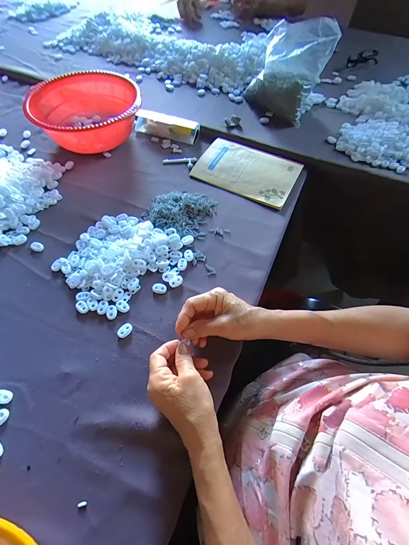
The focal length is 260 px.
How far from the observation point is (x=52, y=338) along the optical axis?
14.91 inches

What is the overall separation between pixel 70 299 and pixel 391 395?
0.42 meters

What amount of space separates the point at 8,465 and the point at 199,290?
0.32 meters

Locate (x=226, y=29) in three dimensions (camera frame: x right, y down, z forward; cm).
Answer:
(9.2, -100.3, 108.2)

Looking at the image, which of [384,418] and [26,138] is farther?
[26,138]

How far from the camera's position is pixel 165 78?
776mm

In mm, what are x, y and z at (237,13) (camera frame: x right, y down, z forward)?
(132, -1024, 1035)

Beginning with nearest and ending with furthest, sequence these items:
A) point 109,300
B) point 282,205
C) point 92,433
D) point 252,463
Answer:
1. point 252,463
2. point 92,433
3. point 109,300
4. point 282,205

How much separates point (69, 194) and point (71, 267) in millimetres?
188

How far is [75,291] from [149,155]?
360mm

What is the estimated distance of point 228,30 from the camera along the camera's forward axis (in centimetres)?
108.0

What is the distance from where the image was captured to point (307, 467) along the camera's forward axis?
0.785 ft

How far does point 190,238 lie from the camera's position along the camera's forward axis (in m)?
0.46

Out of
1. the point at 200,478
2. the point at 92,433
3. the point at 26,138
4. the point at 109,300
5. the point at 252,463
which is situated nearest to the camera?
the point at 200,478

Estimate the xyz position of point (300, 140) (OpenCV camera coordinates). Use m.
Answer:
(0.226, -0.311, 0.620)

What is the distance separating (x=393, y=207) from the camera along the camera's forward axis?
608mm

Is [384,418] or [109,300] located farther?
[109,300]

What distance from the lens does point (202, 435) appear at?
26.5cm

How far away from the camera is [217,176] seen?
1.840 feet

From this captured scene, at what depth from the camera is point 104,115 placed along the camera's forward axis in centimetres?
70.4

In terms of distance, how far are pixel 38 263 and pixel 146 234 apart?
0.618 feet

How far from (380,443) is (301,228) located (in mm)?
641

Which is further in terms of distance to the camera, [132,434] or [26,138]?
[26,138]
